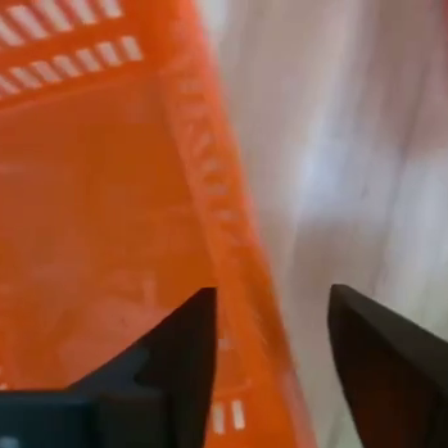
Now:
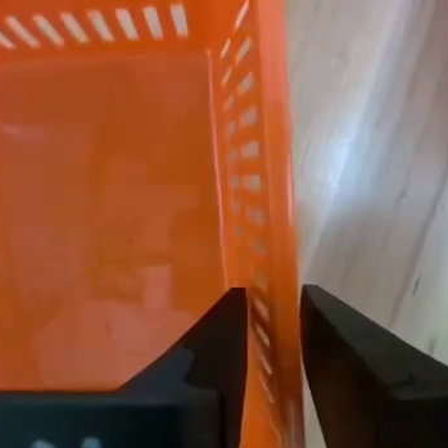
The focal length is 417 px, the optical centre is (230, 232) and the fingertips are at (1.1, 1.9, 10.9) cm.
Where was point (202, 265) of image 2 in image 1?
[187, 266]
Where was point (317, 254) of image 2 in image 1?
[296, 253]
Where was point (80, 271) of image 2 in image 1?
[88, 284]
